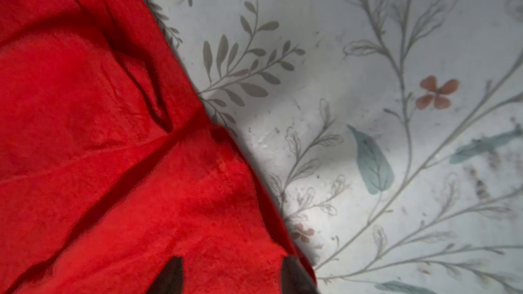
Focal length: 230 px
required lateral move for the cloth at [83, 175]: left
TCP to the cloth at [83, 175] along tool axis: 3 inches
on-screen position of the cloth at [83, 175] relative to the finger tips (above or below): above
